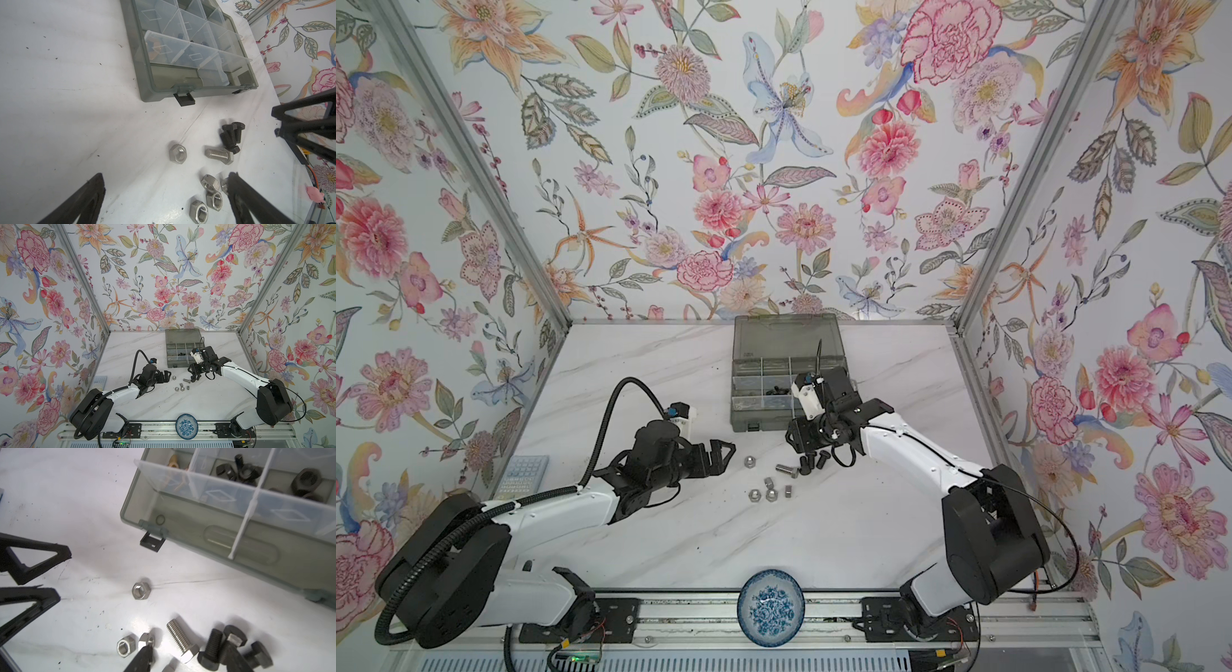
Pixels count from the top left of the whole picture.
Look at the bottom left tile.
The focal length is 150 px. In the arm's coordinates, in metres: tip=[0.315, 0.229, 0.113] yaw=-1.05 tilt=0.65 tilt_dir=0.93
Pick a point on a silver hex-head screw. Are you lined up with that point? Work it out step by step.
Silver hex-head screw: pixel (184, 643)
Spot straight below the gripper: (208, 622)
Error right in the picture ≈ -0.029 m
Error up in the picture ≈ -0.023 m
Picture right, in the arm's axes = (cos(yaw), sin(yaw)) = (cos(-1.05), sin(-1.05)) = (0.498, -0.867)
Picture up, in the arm's axes = (-sin(yaw), cos(yaw)) = (0.867, 0.498)
Move = error right × picture right + error up × picture up = -0.029 × (0.498, -0.867) + (-0.023) × (0.867, 0.498) = (-0.034, 0.014) m
Goal = tip + move = (0.315, 0.229) + (-0.034, 0.014) = (0.281, 0.243) m
Length of the move = √((-0.034)² + 0.014²) = 0.037 m
Lined up (within 0.02 m)? 0.037 ≥ 0.02, so no
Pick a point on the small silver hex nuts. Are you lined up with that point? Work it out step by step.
Small silver hex nuts: pixel (141, 590)
Spot straight below the gripper: (208, 622)
Error right in the picture ≈ -0.100 m
Error up in the picture ≈ 0.040 m
Picture right, in the arm's axes = (cos(yaw), sin(yaw)) = (cos(-1.05), sin(-1.05)) = (0.498, -0.867)
Picture up, in the arm's axes = (-sin(yaw), cos(yaw)) = (0.867, 0.498)
Move = error right × picture right + error up × picture up = -0.100 × (0.498, -0.867) + 0.040 × (0.867, 0.498) = (-0.015, 0.107) m
Goal = tip + move = (0.315, 0.229) + (-0.015, 0.107) = (0.300, 0.336) m
Length of the move = √((-0.015)² + 0.107²) = 0.108 m
Lined up (within 0.02 m)? 0.108 ≥ 0.02, so no
